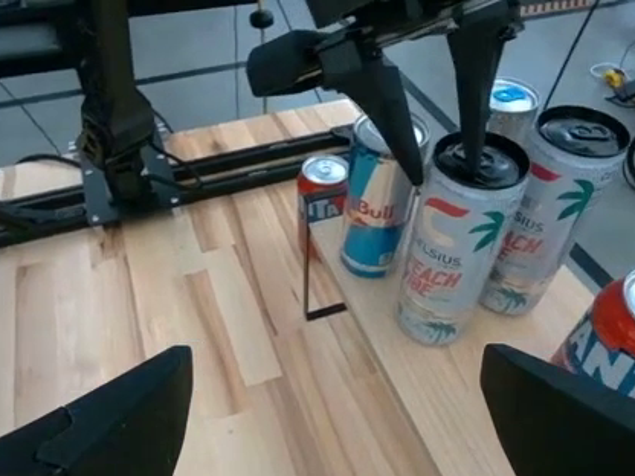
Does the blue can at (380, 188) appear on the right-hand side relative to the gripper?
yes

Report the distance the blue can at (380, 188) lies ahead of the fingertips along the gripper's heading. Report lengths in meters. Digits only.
0.247

